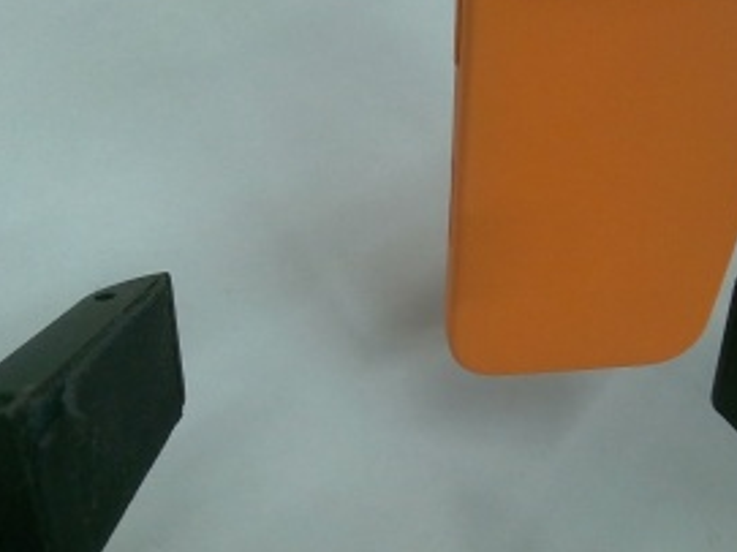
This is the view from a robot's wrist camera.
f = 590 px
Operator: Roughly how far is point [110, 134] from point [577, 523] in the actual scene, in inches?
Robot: 8.1 in.
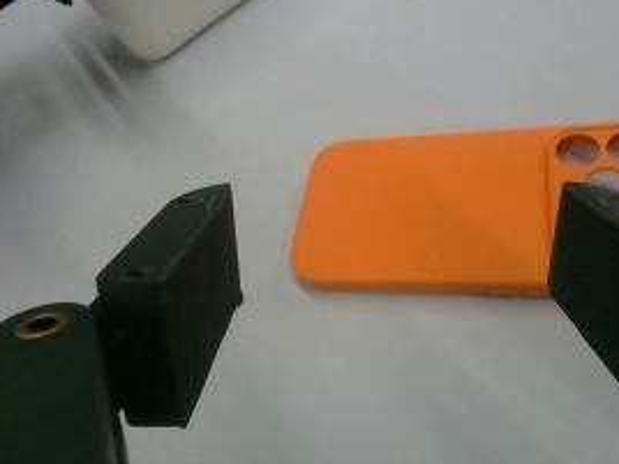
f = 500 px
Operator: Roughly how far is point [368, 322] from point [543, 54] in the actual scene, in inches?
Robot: 6.4 in.
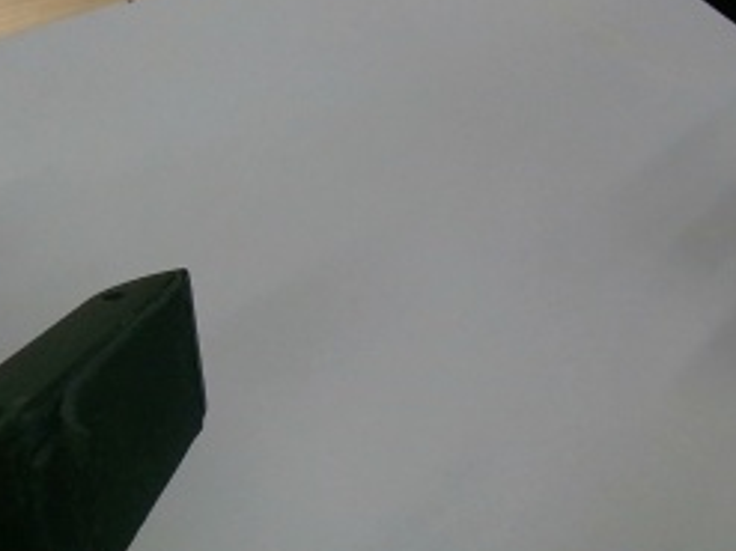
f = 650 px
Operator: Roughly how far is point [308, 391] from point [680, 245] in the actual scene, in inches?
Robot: 8.8 in.
